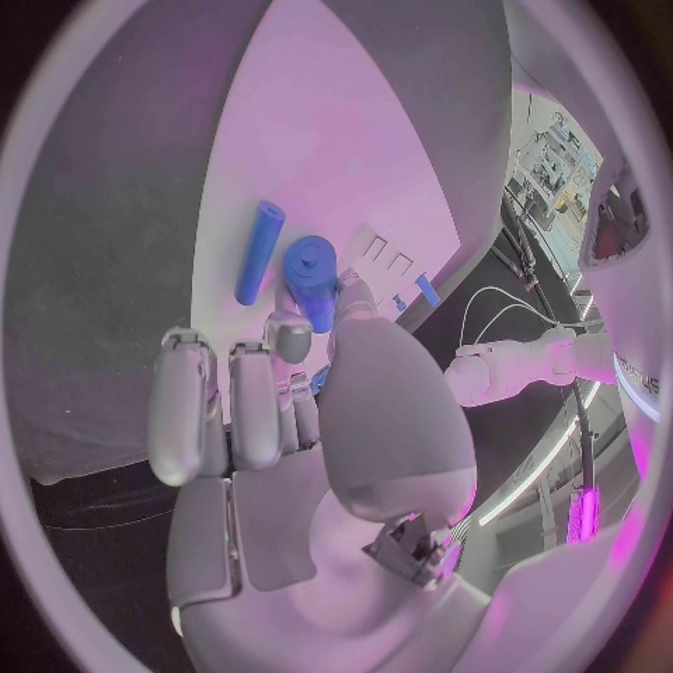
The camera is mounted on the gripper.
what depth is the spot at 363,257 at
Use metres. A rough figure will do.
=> 0.15 m
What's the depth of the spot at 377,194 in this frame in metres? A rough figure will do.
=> 0.12 m
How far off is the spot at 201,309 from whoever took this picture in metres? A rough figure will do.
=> 0.11 m
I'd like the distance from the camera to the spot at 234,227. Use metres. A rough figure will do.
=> 0.08 m
